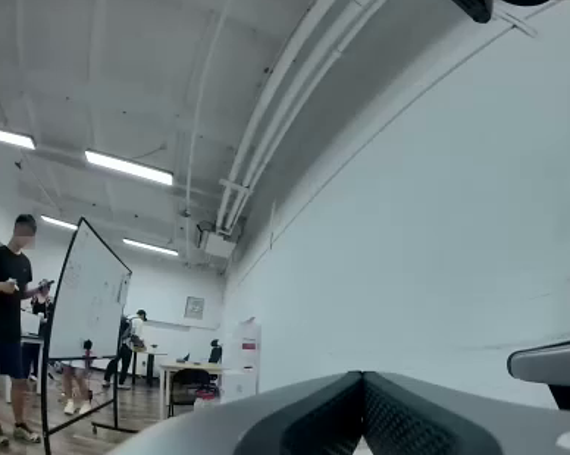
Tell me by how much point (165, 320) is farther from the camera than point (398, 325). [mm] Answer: 4549
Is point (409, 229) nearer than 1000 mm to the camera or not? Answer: yes
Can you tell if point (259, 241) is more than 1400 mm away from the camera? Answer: yes
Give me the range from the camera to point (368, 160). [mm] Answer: 1118
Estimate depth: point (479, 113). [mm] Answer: 539
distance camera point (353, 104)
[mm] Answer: 1691
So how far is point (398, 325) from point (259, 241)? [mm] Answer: 2556
